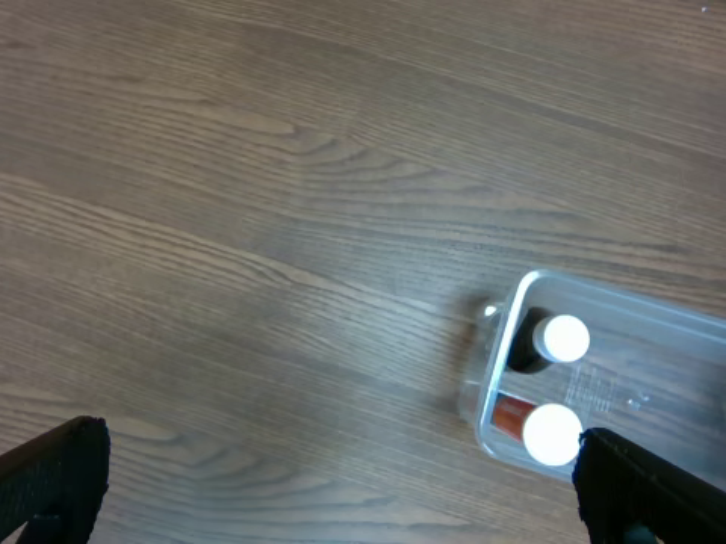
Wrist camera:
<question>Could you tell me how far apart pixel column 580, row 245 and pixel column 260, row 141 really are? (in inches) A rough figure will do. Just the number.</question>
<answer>12</answer>
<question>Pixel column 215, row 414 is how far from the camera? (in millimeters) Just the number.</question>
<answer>402</answer>
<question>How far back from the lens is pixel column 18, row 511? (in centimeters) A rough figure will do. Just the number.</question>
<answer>7</answer>
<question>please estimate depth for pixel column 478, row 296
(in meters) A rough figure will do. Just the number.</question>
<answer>0.44</answer>
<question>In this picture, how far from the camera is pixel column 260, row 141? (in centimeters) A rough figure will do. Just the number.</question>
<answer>44</answer>
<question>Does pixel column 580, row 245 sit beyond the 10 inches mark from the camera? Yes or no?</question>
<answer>Yes</answer>
